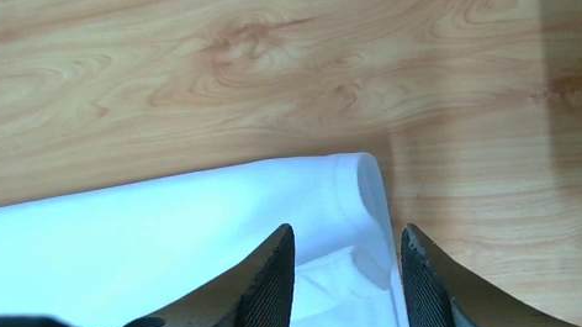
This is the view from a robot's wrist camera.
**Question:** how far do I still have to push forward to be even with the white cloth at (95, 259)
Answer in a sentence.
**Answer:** Along the tool axis, the white cloth at (95, 259) sits beyond the tool tip by 5.2 centimeters.

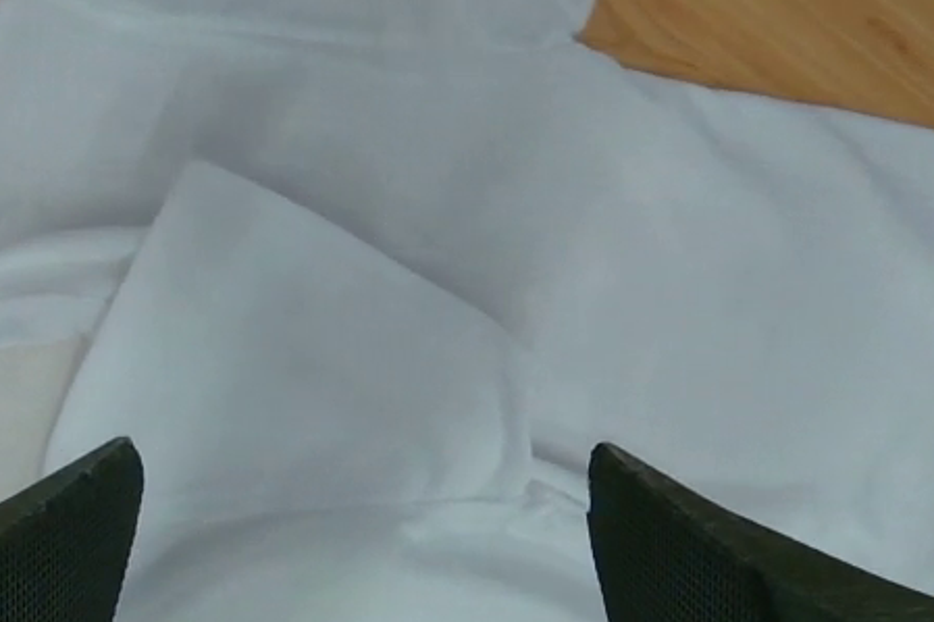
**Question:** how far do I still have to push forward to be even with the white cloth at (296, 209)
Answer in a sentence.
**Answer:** Along the tool axis, the white cloth at (296, 209) sits beyond the tool tip by 14.4 centimeters.

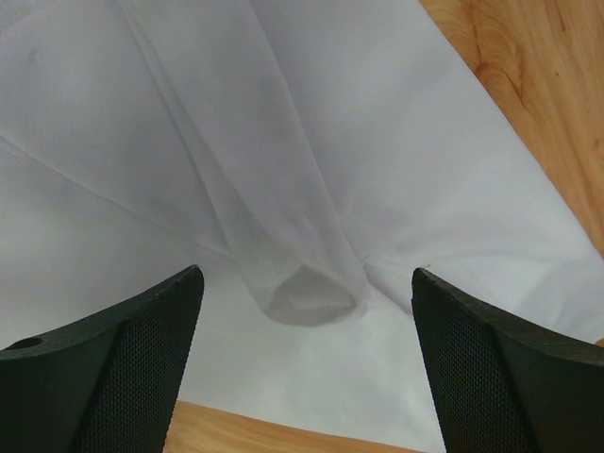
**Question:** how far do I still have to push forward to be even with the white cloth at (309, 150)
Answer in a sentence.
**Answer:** Along the tool axis, the white cloth at (309, 150) sits beyond the tool tip by 5.9 centimeters.

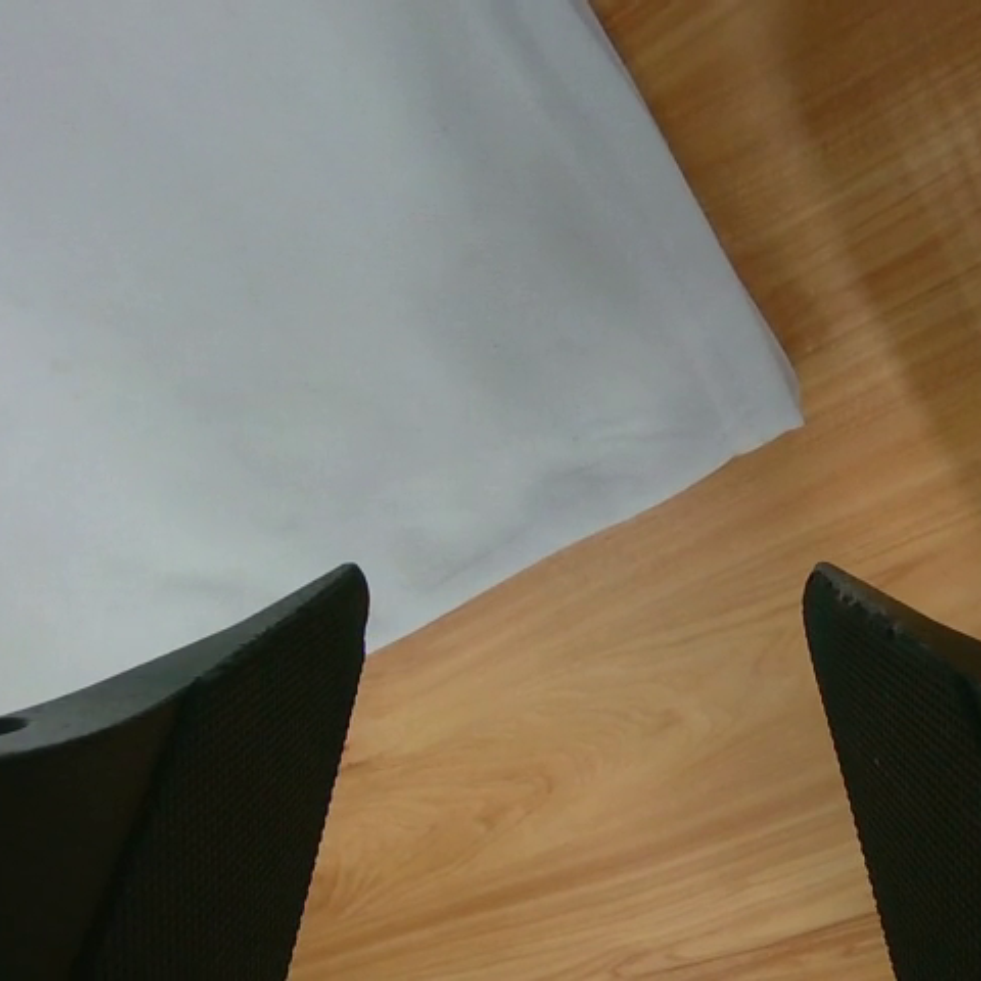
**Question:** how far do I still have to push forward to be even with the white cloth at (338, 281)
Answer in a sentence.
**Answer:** Along the tool axis, the white cloth at (338, 281) sits beyond the tool tip by 7.7 centimeters.

